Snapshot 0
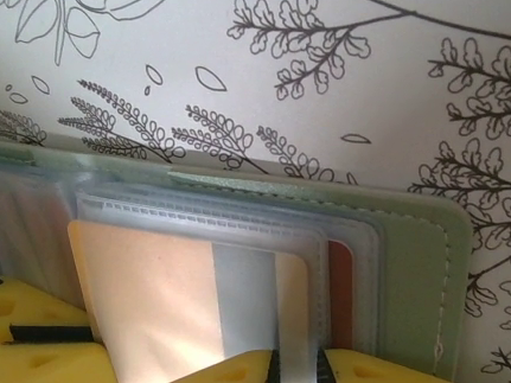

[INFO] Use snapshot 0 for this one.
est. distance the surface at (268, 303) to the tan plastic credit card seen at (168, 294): 2 centimetres
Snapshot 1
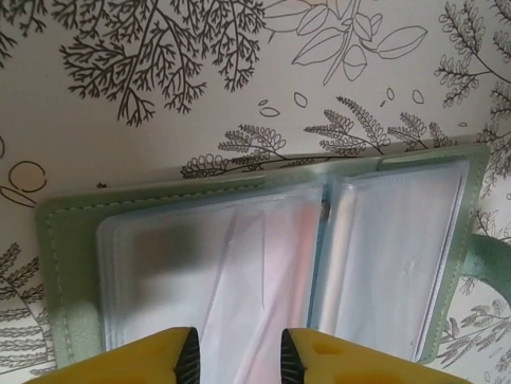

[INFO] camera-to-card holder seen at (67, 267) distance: 10 centimetres
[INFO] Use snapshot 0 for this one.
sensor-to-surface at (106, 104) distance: 10 centimetres
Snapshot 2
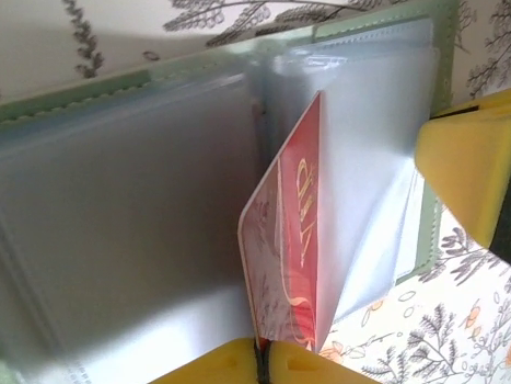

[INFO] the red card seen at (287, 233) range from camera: 10 centimetres
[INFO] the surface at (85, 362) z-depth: 11 centimetres
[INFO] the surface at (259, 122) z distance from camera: 11 centimetres
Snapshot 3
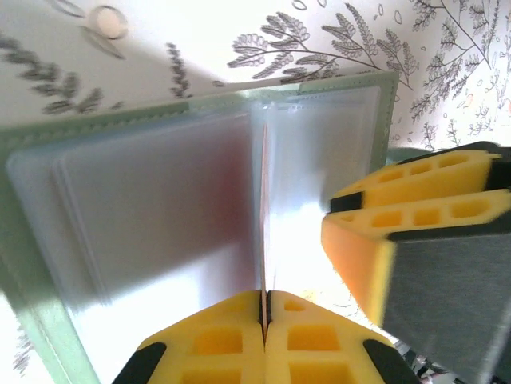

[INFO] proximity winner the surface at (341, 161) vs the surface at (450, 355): the surface at (450, 355)
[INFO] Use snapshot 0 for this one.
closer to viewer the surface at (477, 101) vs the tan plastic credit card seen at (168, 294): the surface at (477, 101)
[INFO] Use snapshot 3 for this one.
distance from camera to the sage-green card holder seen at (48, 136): 8 centimetres
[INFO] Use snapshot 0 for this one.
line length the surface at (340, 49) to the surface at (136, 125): 5 centimetres
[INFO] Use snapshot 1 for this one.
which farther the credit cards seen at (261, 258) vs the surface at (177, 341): the credit cards seen at (261, 258)
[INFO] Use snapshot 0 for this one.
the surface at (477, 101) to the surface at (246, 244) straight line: 5 centimetres
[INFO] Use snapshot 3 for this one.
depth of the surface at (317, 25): 11 centimetres
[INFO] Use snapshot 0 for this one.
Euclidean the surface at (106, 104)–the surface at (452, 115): 7 centimetres
